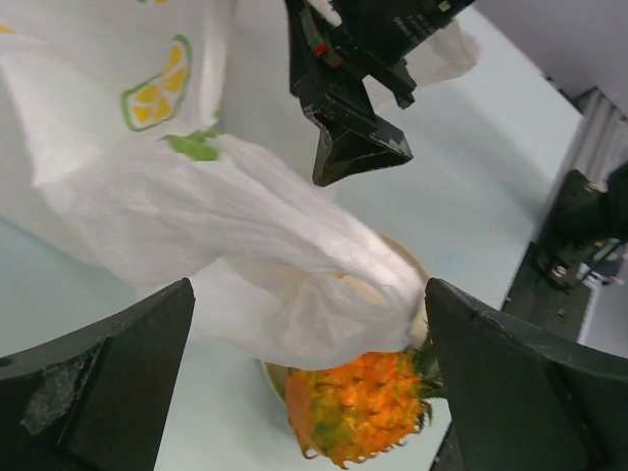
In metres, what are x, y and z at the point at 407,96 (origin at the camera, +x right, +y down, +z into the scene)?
(0.061, -0.091, 0.265)

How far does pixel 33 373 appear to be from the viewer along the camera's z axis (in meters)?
0.07

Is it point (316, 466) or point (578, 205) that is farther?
point (578, 205)

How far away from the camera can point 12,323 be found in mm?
314

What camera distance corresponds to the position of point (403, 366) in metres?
0.32

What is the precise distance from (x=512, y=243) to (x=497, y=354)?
48.9 centimetres

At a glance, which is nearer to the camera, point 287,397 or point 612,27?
point 287,397

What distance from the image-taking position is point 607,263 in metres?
0.58

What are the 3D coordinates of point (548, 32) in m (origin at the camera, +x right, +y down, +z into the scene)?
(0.402, -0.348, 0.693)

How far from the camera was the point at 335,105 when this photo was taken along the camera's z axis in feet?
0.68

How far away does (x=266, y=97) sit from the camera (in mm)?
457

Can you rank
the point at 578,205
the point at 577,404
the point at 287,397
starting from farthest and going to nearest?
the point at 578,205, the point at 287,397, the point at 577,404

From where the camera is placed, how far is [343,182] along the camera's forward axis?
46.2 cm

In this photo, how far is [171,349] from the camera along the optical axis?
0.13m

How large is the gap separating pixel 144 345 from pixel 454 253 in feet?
1.44

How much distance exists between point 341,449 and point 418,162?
35.2cm

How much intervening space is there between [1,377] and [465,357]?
10.7 centimetres

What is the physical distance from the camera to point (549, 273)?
53.2 centimetres

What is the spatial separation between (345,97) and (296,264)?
0.385ft

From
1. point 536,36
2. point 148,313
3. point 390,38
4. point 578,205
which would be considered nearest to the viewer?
point 148,313

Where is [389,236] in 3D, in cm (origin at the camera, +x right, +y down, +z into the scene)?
(8.6, 0.0, 46.3)

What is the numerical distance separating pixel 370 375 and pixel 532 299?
1.043ft

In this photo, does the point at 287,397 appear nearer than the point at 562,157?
Yes
